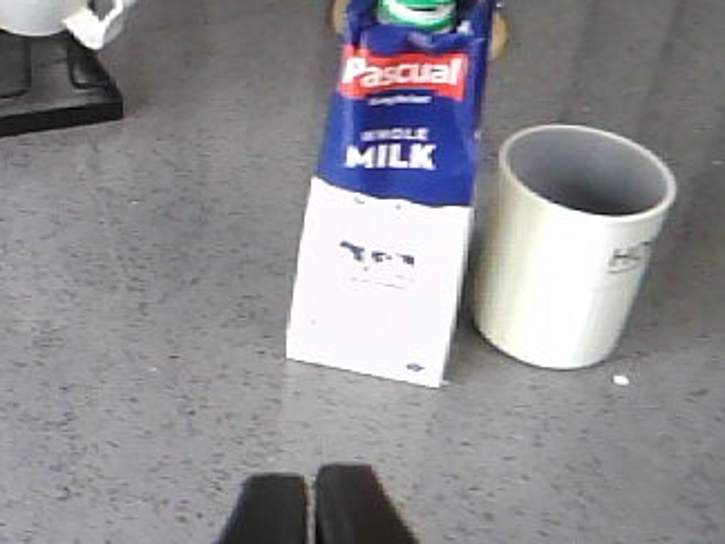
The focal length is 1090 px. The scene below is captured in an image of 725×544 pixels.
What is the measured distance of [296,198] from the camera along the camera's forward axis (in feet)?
2.104

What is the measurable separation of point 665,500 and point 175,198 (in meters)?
0.312

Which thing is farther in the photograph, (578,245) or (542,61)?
(542,61)

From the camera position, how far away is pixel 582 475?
490 mm

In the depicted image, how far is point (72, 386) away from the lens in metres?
0.501

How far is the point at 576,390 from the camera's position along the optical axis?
531mm

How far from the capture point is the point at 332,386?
0.522m

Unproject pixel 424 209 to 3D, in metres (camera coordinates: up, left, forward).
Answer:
(0.027, -0.027, 0.474)

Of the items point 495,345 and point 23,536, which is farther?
point 495,345

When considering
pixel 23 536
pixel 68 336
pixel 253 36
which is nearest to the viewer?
pixel 23 536

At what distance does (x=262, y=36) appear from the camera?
31.11 inches

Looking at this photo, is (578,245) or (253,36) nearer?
(578,245)

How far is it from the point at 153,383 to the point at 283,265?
113mm

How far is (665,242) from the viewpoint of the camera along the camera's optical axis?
0.626 meters

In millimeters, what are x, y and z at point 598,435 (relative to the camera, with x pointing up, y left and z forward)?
(-75, -108, 509)

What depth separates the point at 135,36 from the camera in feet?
2.521

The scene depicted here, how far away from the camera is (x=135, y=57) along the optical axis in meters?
0.746

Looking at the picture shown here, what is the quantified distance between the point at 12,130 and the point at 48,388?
219mm

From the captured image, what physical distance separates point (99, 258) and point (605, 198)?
265 mm

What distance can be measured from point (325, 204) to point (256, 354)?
0.095 metres

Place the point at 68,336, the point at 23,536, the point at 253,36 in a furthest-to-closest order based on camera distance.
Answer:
the point at 253,36 > the point at 68,336 > the point at 23,536

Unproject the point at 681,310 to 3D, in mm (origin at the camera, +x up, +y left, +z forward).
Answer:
(-20, -167, 582)

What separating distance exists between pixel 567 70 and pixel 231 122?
24.9cm
